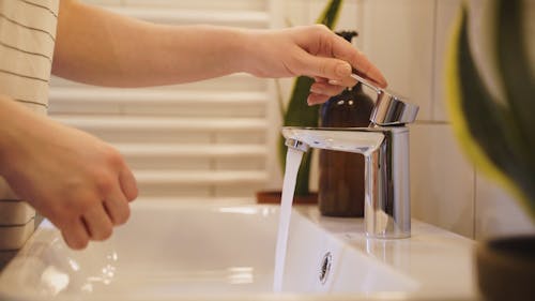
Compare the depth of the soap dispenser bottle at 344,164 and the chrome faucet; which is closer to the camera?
The chrome faucet

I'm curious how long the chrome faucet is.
About 16.1 cm

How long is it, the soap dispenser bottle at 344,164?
About 21.0 cm

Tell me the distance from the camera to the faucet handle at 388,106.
About 92.2 cm

